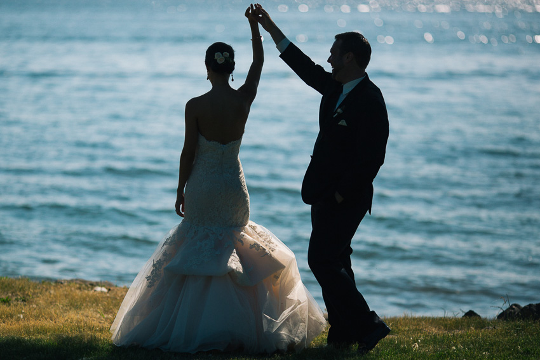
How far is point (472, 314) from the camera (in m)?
14.172
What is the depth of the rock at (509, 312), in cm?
1312.5
